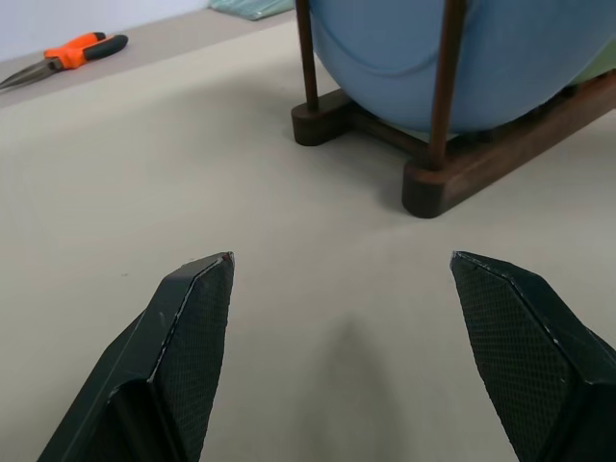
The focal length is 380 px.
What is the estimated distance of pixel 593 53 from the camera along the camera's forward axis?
148mm

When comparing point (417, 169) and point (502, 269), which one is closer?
point (502, 269)

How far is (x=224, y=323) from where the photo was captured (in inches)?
3.78

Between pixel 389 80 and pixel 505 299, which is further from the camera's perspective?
pixel 389 80

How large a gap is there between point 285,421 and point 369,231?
92 mm

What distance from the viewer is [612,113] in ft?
0.77

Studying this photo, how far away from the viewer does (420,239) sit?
0.17 m

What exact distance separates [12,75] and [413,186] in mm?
455

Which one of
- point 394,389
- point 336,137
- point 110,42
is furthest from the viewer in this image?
point 110,42

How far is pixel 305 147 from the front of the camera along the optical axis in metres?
0.24

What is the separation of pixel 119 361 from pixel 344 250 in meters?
0.12

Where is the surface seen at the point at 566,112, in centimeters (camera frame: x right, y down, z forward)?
(14.2, -6.7, 20.6)

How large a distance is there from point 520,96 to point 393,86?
56 mm

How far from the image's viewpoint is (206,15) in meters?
0.55

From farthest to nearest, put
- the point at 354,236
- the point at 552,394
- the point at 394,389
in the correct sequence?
the point at 354,236
the point at 394,389
the point at 552,394

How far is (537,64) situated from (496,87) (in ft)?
0.05

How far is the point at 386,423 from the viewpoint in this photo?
10.8 centimetres

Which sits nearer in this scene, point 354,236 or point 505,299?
point 505,299

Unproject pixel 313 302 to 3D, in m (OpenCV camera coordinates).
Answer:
(0.002, 0.026, 0.143)

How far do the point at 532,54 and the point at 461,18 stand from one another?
32 mm

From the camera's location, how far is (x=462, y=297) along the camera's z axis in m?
0.10

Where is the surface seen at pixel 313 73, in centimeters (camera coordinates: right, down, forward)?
(0.3, -9.6, 22.9)

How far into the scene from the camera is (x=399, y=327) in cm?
13.2
